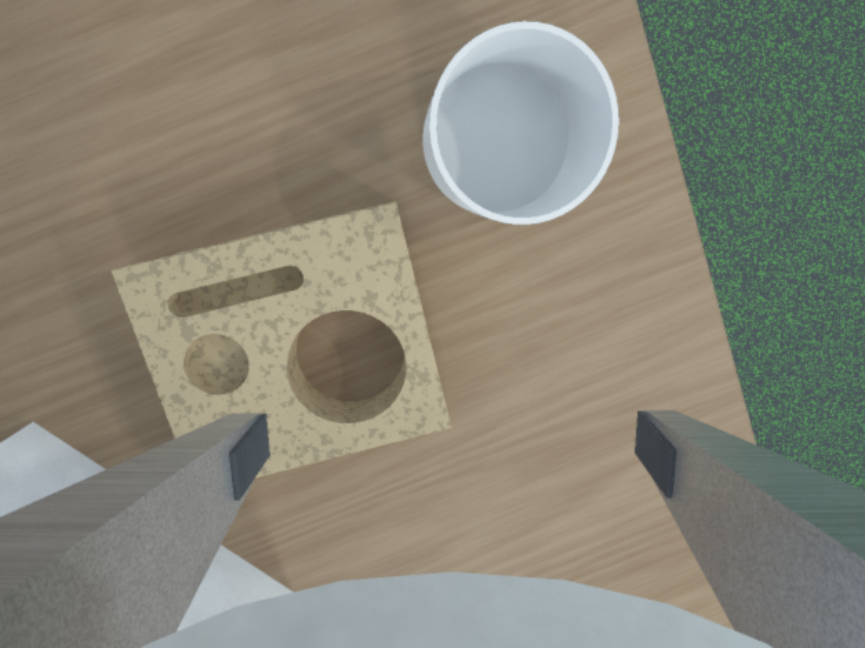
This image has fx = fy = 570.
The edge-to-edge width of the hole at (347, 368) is 4.6 cm.
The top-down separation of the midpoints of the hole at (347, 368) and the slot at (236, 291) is 5.0 cm.
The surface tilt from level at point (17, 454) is 90°.
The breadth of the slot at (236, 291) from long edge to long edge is 0.9 cm.
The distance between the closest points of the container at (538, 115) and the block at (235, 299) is 1.7 cm.
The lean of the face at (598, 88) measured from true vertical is 1°.
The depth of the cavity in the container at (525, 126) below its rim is 4.4 cm.
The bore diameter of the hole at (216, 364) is 2.4 cm.
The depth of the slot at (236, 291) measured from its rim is 1.1 cm.
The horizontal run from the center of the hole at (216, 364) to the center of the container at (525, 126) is 13.7 cm.
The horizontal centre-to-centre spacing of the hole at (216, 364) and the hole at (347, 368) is 4.9 cm.
